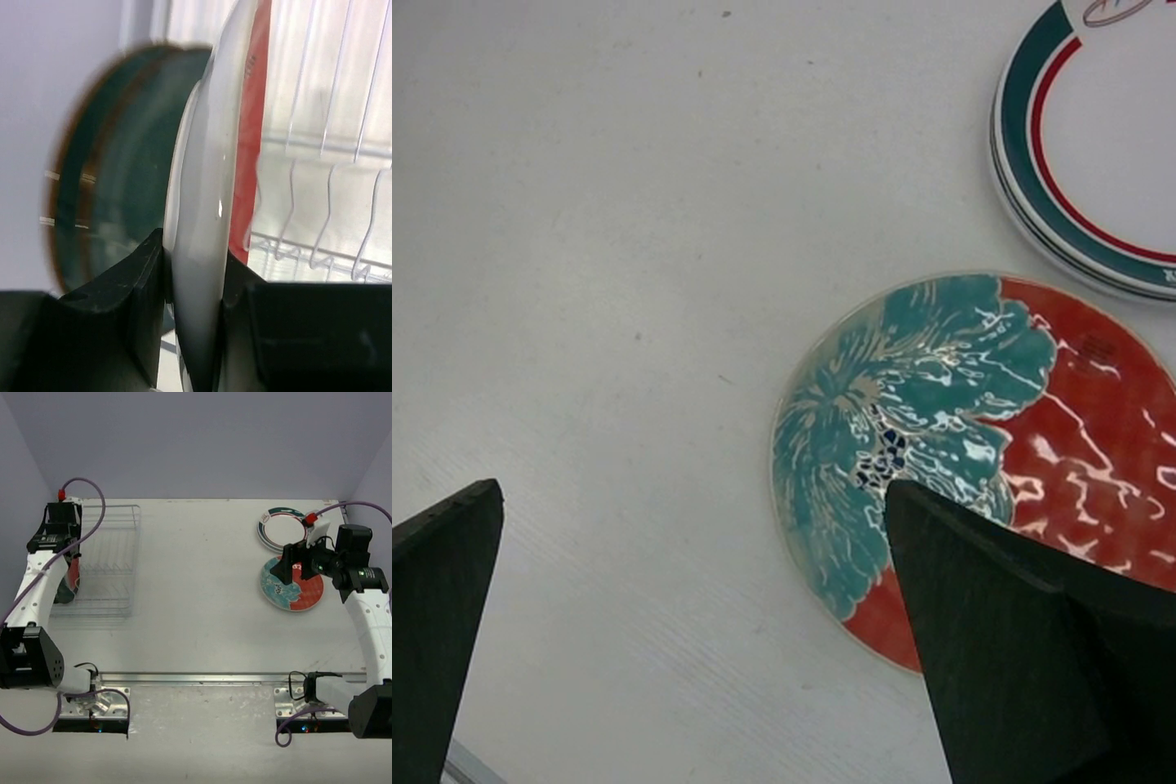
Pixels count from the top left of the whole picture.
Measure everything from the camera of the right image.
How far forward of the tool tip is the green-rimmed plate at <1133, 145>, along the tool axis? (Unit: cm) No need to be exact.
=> 25 cm
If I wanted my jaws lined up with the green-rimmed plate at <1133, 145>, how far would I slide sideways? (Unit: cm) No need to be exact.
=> Right: 24 cm
